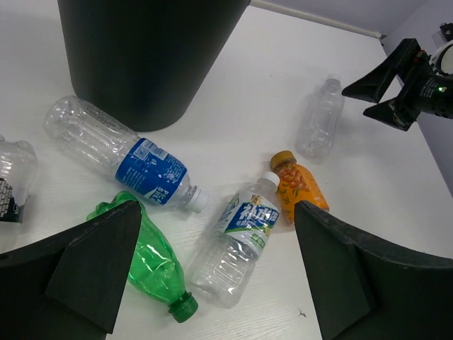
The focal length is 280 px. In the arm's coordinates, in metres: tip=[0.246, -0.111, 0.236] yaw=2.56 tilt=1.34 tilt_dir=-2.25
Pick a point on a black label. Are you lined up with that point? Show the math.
Black label: at (11, 212)
Going straight down, the gripper lands at: (157, 252)
Gap right in the image: about -0.143 m
Gap up in the image: about 0.029 m
Image right, in the arm's axes = (cos(yaw), sin(yaw)) = (cos(2.56), sin(2.56)) = (-0.836, 0.549)
Image up, in the arm's axes = (-sin(yaw), cos(yaw)) = (-0.549, -0.836)
Move = gap right * image right + gap up * image up = -0.143 * (-0.836, 0.549) + 0.029 * (-0.549, -0.836) = (0.104, -0.103) m
Goal = tip + move = (0.246, -0.111) + (0.104, -0.103) = (0.350, -0.214) m
Distance to move = sqrt(0.104^2 + (-0.103)^2) = 0.146 m
Lined up (within 0.02 m)? 0.146 >= 0.02, so no
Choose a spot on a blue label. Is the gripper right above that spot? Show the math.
Blue label: at (148, 170)
Going straight down, the gripper lands at: (157, 252)
Gap right in the image: about -0.022 m
Gap up in the image: about 0.091 m
Image right, in the arm's axes = (cos(yaw), sin(yaw)) = (cos(2.56), sin(2.56)) = (-0.836, 0.549)
Image up, in the arm's axes = (-sin(yaw), cos(yaw)) = (-0.549, -0.836)
Move = gap right * image right + gap up * image up = -0.022 * (-0.836, 0.549) + 0.091 * (-0.549, -0.836) = (-0.032, -0.088) m
Goal = tip + move = (0.246, -0.111) + (-0.032, -0.088) = (0.214, -0.199) m
Distance to move = sqrt((-0.032)^2 + (-0.088)^2) = 0.094 m
Lined up (within 0.02 m)? 0.094 >= 0.02, so no
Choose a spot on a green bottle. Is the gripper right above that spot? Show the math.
Green bottle: at (156, 274)
Going straight down, the gripper lands at: (157, 252)
Gap right in the image: about 0.001 m
Gap up in the image: about -0.022 m
Image right, in the arm's axes = (cos(yaw), sin(yaw)) = (cos(2.56), sin(2.56)) = (-0.836, 0.549)
Image up, in the arm's axes = (-sin(yaw), cos(yaw)) = (-0.549, -0.836)
Move = gap right * image right + gap up * image up = 0.001 * (-0.836, 0.549) + (-0.022) * (-0.549, -0.836) = (0.011, 0.019) m
Goal = tip + move = (0.246, -0.111) + (0.011, 0.019) = (0.257, -0.092) m
Distance to move = sqrt(0.011^2 + 0.019^2) = 0.022 m
Lined up (within 0.02 m)? 0.022 >= 0.02, so no
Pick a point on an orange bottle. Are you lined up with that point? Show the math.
Orange bottle: at (298, 187)
Going straight down, the gripper lands at: (157, 252)
Gap right in the image: about 0.193 m
Gap up in the image: about 0.104 m
Image right, in the arm's axes = (cos(yaw), sin(yaw)) = (cos(2.56), sin(2.56)) = (-0.836, 0.549)
Image up, in the arm's axes = (-sin(yaw), cos(yaw)) = (-0.549, -0.836)
Move = gap right * image right + gap up * image up = 0.193 * (-0.836, 0.549) + 0.104 * (-0.549, -0.836) = (-0.218, 0.019) m
Goal = tip + move = (0.246, -0.111) + (-0.218, 0.019) = (0.028, -0.092) m
Distance to move = sqrt((-0.218)^2 + 0.019^2) = 0.219 m
Lined up (within 0.02 m)? 0.219 >= 0.02, so no
